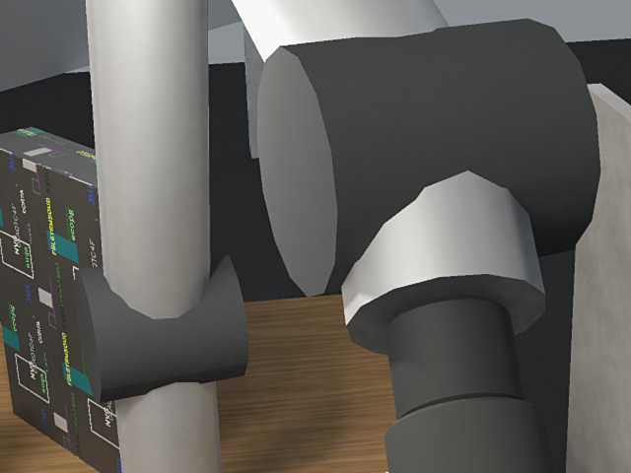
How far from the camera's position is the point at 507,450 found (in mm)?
410

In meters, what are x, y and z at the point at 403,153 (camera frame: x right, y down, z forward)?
(0.031, -0.029, 0.441)

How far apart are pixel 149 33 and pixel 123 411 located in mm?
293

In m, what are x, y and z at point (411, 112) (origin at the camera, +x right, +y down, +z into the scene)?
(0.034, -0.044, 0.445)

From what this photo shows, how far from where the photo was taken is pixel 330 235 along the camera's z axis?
17.59 inches

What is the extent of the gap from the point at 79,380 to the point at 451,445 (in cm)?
69.0

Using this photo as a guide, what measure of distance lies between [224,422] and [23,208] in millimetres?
269

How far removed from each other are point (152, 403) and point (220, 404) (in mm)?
301

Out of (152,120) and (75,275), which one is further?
(75,275)

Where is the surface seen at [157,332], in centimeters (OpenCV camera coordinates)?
(-10.7, 6.5, 85.2)

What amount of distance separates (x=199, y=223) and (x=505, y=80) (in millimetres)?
403

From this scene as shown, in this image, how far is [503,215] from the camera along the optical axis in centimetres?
44.8

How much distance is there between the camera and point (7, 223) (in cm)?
107.7

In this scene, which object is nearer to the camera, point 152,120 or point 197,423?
point 152,120

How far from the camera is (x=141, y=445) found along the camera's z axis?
0.898 meters

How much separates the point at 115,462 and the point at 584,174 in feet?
2.207

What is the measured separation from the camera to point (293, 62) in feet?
1.503

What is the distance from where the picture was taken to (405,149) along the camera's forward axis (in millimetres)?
441

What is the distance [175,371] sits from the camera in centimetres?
86.7

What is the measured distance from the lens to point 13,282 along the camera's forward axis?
3.607 feet

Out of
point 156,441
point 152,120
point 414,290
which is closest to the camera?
point 414,290

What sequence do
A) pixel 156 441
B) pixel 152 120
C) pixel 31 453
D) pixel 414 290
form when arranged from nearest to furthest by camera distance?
pixel 414 290
pixel 152 120
pixel 156 441
pixel 31 453
